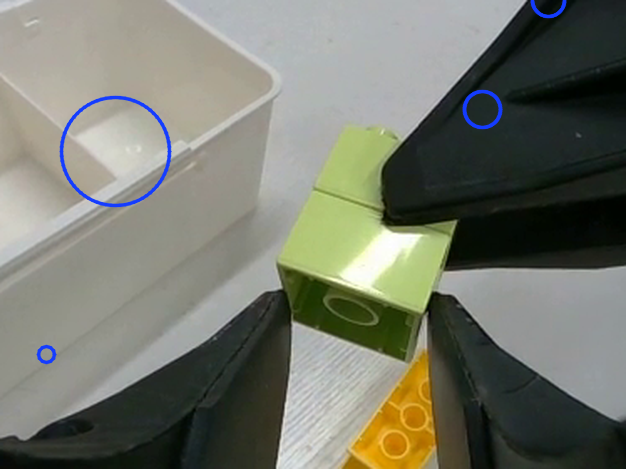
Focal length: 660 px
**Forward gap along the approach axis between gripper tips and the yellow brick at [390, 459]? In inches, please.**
0.9

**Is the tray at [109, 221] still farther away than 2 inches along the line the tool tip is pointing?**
yes

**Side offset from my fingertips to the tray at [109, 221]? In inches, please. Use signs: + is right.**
-4.6

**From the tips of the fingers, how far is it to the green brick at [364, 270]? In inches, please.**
0.7

